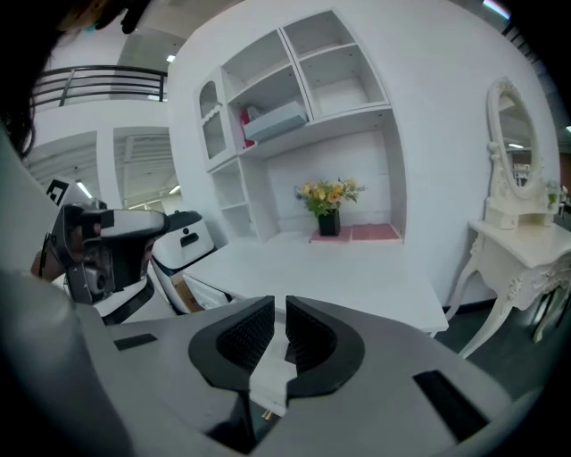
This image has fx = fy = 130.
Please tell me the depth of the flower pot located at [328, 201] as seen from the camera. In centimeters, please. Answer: 46.9cm
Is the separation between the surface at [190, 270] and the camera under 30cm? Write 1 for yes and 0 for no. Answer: 0
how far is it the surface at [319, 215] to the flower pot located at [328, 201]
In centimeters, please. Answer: 14.1cm
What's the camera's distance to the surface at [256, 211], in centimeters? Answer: 73.1cm
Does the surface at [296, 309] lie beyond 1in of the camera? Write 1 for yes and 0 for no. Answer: 1
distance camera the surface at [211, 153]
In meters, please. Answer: 0.692m
